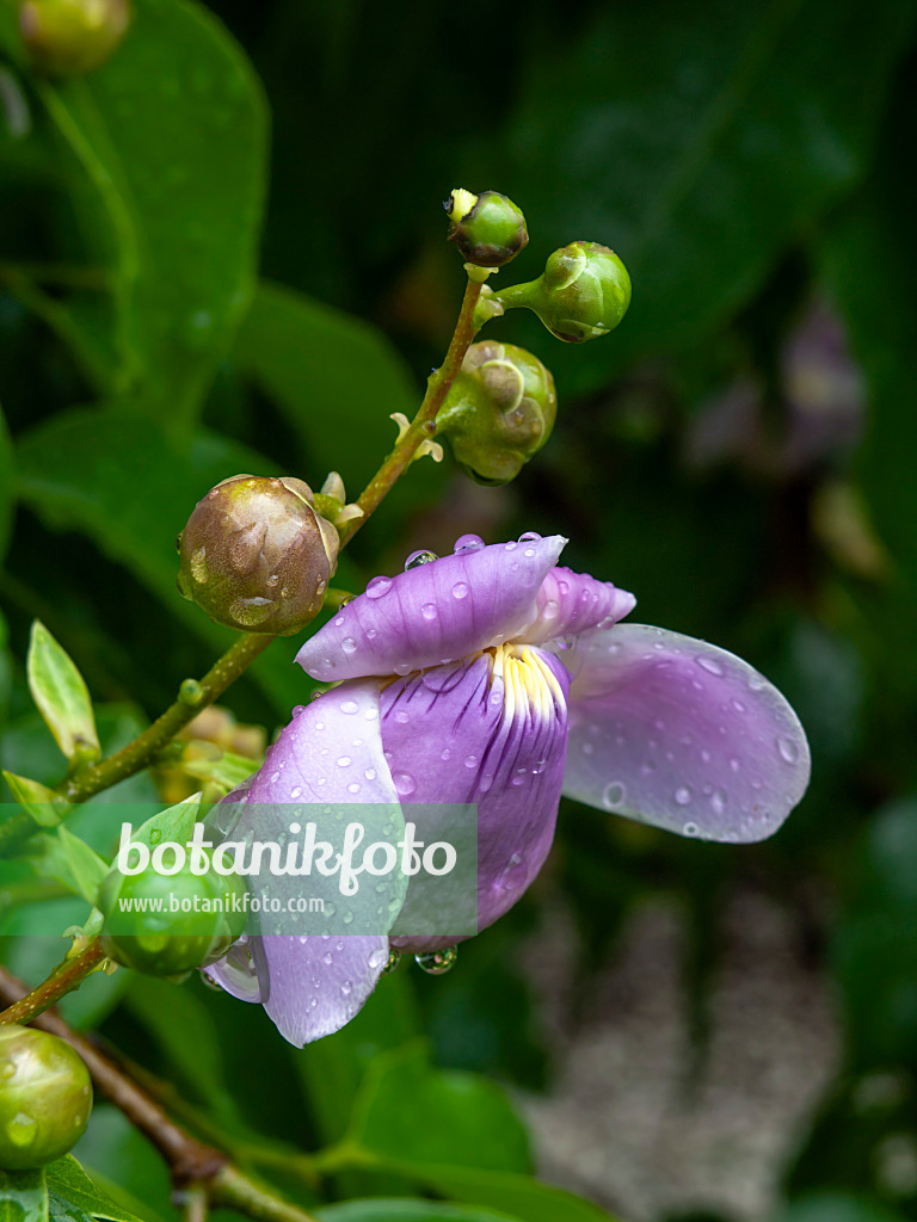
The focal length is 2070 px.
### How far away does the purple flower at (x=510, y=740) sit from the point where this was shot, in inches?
6.2 inches.

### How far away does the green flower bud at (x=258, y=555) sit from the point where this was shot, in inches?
5.7 inches.

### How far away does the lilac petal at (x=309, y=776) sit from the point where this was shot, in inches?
5.7 inches.

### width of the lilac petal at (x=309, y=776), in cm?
About 1.3 centimeters.

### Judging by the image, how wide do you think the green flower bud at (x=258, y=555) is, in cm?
Close to 1.2 centimeters.

